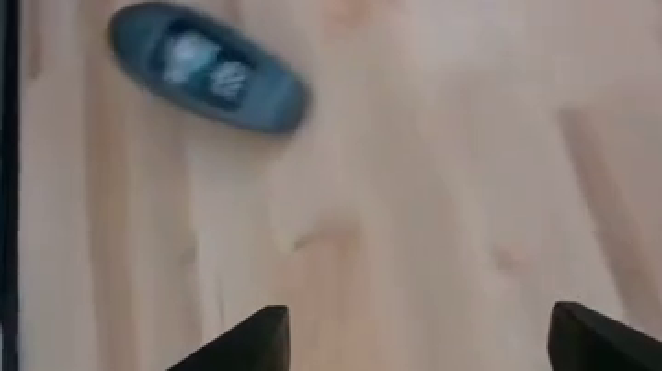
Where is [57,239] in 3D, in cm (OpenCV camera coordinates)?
(-15.8, 3.2, 35.7)

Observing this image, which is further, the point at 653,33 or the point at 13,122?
the point at 13,122

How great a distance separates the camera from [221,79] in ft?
0.91

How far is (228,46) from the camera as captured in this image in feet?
0.92

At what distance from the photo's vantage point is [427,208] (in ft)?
0.77

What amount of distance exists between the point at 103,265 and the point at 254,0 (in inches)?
6.36

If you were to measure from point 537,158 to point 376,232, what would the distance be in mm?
70

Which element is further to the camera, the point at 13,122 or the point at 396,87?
the point at 13,122

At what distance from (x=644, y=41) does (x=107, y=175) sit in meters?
0.28

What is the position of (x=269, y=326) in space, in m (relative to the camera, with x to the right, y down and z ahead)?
(-0.010, 0.022, 0.095)

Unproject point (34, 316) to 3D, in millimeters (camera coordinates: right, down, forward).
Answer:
(-169, 76, 350)

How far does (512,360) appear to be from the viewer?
7.82 inches

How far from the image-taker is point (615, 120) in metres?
0.20

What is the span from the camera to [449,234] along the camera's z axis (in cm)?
22.6

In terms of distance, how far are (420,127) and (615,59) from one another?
3.04 inches

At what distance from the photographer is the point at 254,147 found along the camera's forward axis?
0.963 ft

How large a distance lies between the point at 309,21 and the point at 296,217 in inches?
3.87

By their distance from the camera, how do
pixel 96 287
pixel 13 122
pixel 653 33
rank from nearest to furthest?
1. pixel 653 33
2. pixel 96 287
3. pixel 13 122

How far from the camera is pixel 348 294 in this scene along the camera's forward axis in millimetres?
242

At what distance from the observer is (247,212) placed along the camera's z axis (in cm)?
28.4

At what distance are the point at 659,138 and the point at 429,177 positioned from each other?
84 millimetres

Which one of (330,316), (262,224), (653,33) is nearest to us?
(653,33)

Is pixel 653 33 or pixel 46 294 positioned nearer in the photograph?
pixel 653 33
